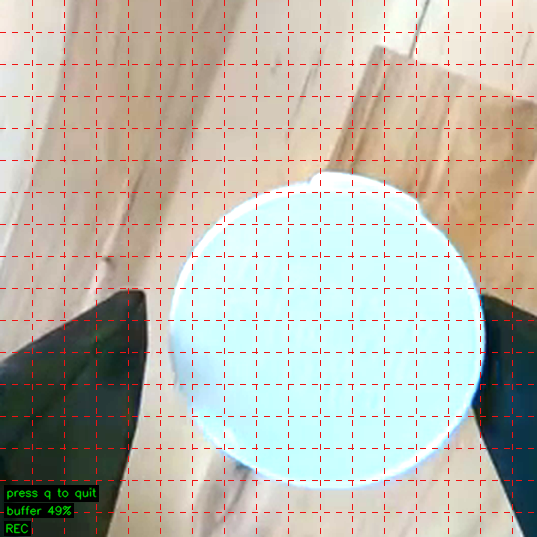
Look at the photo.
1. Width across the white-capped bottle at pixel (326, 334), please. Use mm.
43 millimeters
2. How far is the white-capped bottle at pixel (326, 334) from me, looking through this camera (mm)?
91 millimeters
